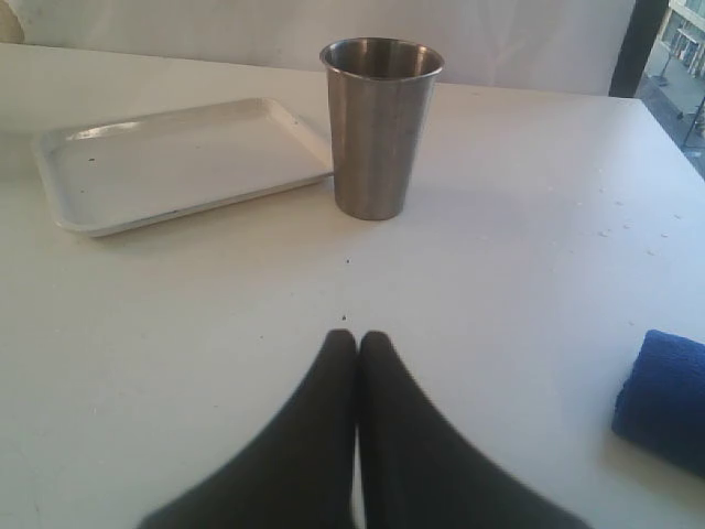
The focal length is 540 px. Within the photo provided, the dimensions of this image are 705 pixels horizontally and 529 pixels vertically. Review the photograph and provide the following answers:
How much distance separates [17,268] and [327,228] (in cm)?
22.8

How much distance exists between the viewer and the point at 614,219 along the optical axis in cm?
47.2

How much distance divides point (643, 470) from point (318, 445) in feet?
0.900

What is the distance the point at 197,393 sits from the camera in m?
0.309

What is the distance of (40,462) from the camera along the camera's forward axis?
273 millimetres

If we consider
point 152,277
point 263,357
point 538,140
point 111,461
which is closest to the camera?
point 111,461

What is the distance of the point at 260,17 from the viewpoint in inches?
28.43

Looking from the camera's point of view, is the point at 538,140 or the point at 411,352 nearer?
the point at 411,352

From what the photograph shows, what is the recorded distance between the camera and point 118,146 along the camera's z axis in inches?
21.40

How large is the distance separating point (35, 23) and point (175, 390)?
68.3 cm

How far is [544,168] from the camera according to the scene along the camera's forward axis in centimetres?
54.5

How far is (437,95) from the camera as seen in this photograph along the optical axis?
27.31 inches

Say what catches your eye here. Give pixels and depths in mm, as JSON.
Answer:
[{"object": "cloth", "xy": [663, 400], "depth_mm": 269}]

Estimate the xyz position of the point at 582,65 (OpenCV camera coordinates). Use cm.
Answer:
(29.8, -22.5, 70.5)

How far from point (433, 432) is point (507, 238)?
1.264 ft

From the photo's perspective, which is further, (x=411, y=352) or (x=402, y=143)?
(x=402, y=143)

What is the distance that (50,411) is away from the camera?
297 millimetres

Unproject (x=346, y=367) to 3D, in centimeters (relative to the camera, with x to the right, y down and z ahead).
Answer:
(-0.1, 2.3, 9.7)
